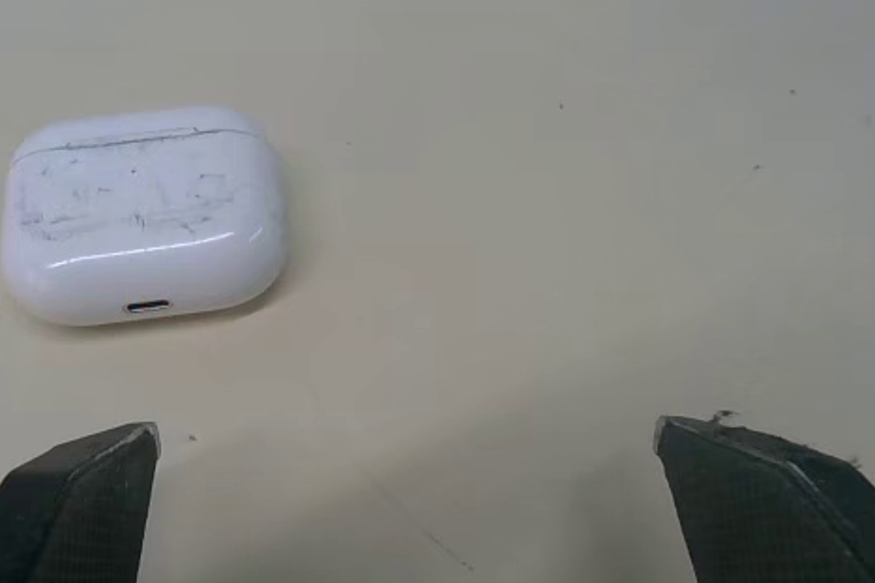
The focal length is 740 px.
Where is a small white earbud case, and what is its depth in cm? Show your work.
Position in the image: (139, 214)
Endpoints: (5, 231), (284, 201)
Span in pixels = √((284 - 5)² + (231 - 201)²) = 281 px
Physical span ≈ 4.8 cm
Distance from the camera = focal length · physical span / span in pixels = 740 · 4.8 / 281 = 12.6 cm
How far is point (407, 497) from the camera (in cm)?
12.0
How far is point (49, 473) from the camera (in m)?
0.075
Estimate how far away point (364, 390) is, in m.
0.130
